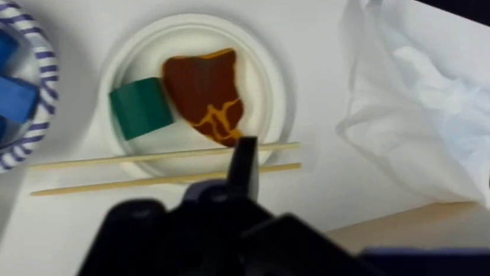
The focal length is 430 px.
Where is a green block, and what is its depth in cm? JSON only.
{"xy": [141, 109], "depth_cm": 33.9}
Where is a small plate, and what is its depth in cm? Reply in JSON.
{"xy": [270, 97], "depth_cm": 35.7}
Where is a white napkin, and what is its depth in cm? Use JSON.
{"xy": [407, 120], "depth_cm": 36.5}
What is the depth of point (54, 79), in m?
0.337
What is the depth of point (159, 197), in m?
0.369
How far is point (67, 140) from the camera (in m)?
0.372
